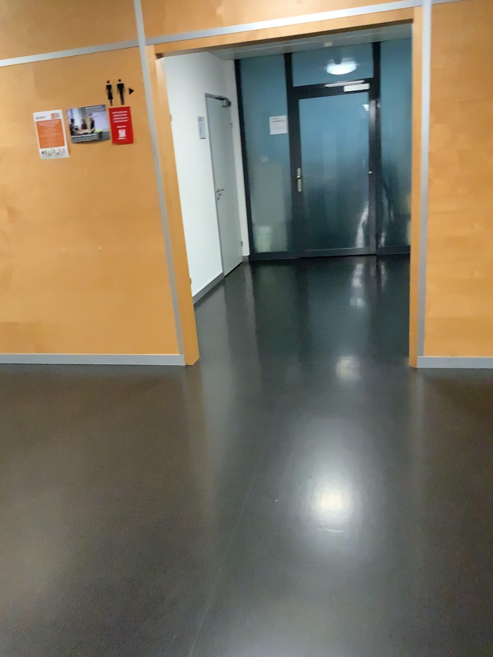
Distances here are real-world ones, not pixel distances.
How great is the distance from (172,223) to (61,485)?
1.83m

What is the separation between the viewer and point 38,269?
3906mm

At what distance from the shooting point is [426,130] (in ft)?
10.0

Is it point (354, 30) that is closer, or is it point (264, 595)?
point (264, 595)

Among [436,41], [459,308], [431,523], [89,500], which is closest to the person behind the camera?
[431,523]

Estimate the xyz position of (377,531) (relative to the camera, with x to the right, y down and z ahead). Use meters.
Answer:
(0.49, 0.79, 2.03)

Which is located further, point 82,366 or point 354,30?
point 82,366

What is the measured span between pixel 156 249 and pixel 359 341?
1619 mm

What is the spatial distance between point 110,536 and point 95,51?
2821mm

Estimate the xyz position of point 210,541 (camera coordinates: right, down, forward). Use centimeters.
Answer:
(-13, 84, 206)

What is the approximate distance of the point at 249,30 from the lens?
311 cm

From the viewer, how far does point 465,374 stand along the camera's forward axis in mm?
3318

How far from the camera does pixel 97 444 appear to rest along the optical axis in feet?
9.41

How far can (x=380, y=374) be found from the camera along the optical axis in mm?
3441

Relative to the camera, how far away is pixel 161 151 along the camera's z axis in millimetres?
3459

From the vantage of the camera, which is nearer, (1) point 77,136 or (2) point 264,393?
(2) point 264,393

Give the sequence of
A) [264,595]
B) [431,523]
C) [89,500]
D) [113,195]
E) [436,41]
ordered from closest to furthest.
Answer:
1. [264,595]
2. [431,523]
3. [89,500]
4. [436,41]
5. [113,195]

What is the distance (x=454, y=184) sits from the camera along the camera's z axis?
10.2 feet

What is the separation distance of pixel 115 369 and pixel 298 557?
2.29 metres

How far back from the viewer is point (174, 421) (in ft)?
10.0

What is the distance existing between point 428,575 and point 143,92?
2.99 metres

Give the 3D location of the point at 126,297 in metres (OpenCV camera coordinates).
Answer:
(-0.84, -0.17, 3.82)

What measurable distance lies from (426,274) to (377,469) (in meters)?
1.37
